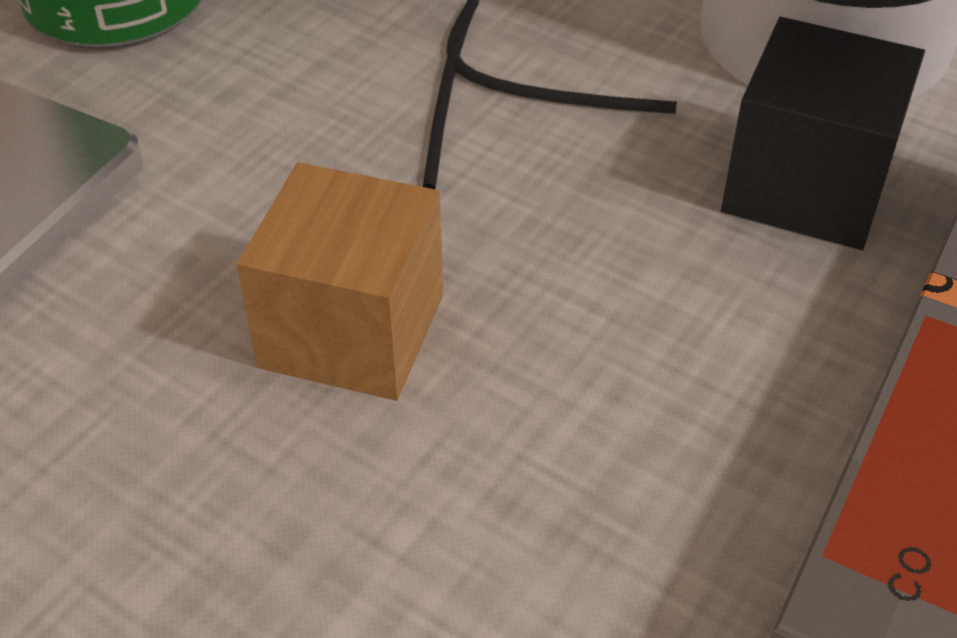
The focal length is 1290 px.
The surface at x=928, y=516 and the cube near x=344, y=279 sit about 0.147 meters from each other.
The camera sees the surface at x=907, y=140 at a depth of 0.417 meters.
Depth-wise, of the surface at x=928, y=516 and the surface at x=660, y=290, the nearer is the surface at x=928, y=516.
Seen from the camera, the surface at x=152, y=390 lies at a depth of 0.348 meters.
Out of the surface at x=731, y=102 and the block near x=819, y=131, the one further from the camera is the surface at x=731, y=102.
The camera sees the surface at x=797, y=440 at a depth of 0.336 meters.
